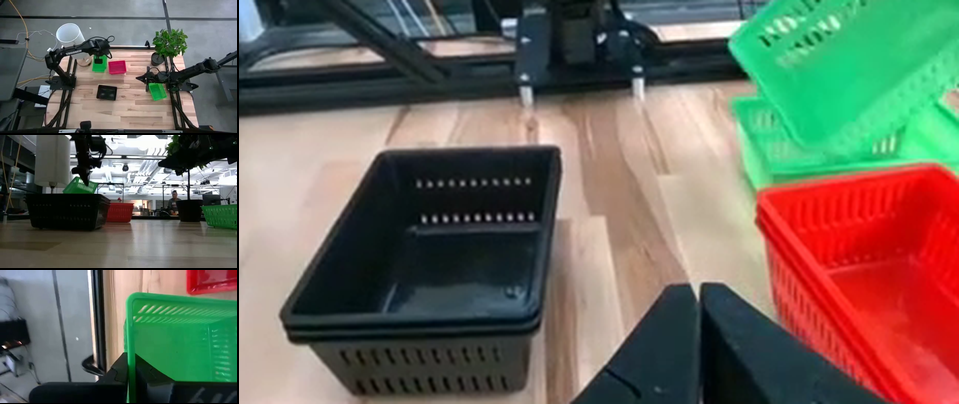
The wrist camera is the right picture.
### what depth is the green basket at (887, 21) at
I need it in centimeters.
41.0 cm

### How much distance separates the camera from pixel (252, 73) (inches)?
26.3 in

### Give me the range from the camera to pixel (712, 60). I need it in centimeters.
66.7 cm

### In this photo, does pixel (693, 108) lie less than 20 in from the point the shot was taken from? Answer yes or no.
No

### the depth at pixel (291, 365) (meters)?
0.359 m

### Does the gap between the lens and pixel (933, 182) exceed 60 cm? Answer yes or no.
No

